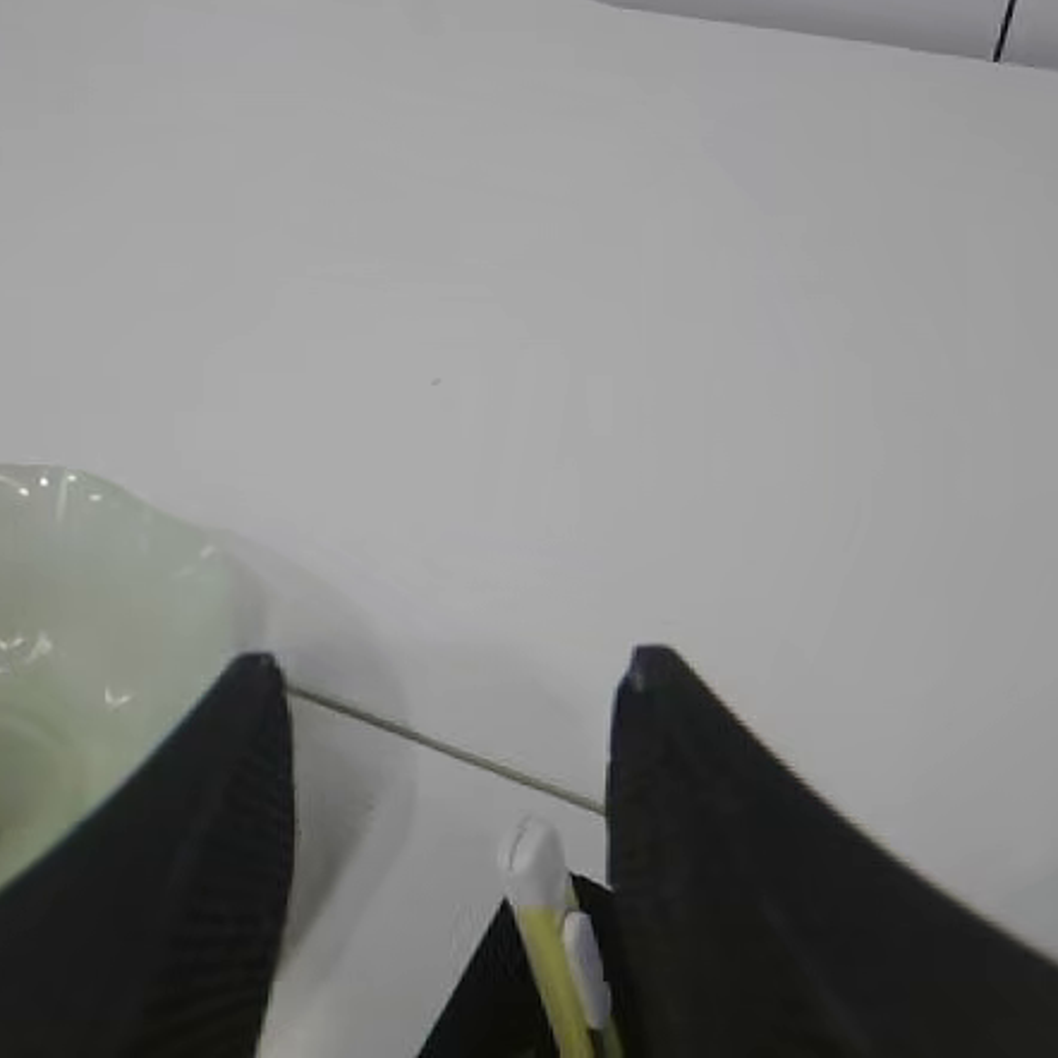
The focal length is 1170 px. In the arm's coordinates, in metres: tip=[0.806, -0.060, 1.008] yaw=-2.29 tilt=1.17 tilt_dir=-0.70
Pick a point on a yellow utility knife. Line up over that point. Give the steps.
Yellow utility knife: at (544, 941)
Where the gripper would land: below the image
Error right in the image ≈ 0.015 m
Error up in the image ≈ 0.020 m
Image right, in the arm's axes = (cos(yaw), sin(yaw)) = (cos(-2.29), sin(-2.29)) = (-0.659, -0.752)
Image up, in the arm's axes = (-sin(yaw), cos(yaw)) = (0.752, -0.659)
Move = error right × image right + error up × image up = 0.015 × (-0.659, -0.752) + 0.020 × (0.752, -0.659) = (0.005, -0.024) m
Goal = tip + move = (0.806, -0.060) + (0.005, -0.024) = (0.811, -0.084) m
Length of the move = √(0.005² + (-0.024)²) = 0.025 m
Lined up to begin with (within 0.02 m)? 0.025 ≥ 0.02, so no
